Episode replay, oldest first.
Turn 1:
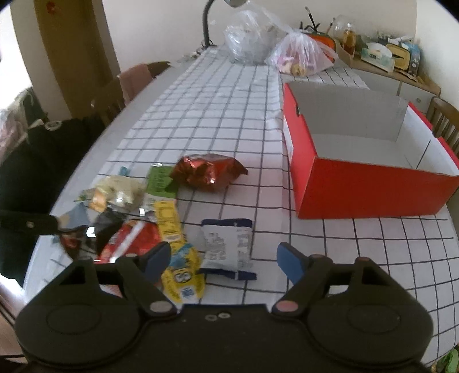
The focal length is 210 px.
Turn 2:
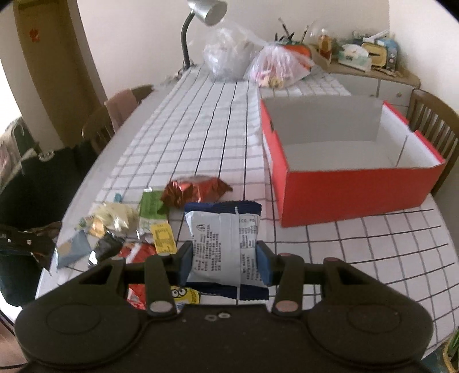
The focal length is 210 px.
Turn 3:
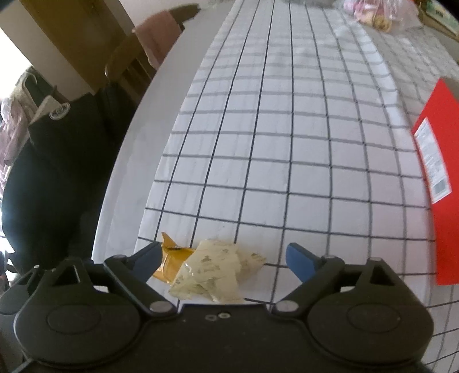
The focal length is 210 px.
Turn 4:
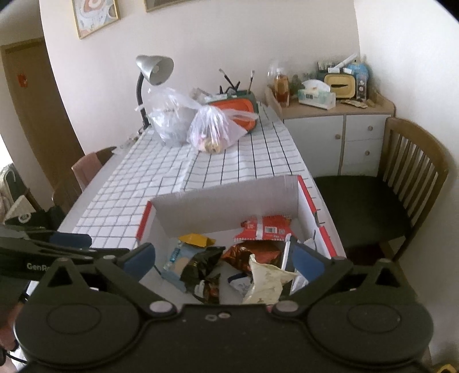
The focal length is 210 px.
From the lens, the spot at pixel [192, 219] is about 15.9 inches away.
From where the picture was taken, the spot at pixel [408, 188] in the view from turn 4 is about 26.9 inches away.
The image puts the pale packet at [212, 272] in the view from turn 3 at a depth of 6.1 inches.
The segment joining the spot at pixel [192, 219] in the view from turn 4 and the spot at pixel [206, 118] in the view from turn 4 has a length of 14.9 inches.
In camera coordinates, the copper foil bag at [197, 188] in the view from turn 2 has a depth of 11.7 inches.
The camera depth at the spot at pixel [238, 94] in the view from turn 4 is 27.9 inches.
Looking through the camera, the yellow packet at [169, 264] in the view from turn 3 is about 7.8 inches away.
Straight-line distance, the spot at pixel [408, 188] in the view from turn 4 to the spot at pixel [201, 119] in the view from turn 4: 35.8 inches.
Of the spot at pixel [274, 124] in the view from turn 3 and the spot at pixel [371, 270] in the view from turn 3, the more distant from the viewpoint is the spot at pixel [274, 124] in the view from turn 3.
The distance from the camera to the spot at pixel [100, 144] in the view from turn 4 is 47.4 inches.
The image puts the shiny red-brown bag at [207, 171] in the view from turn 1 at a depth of 10.8 inches.
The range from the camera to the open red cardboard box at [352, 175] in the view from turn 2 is 8.2 inches.
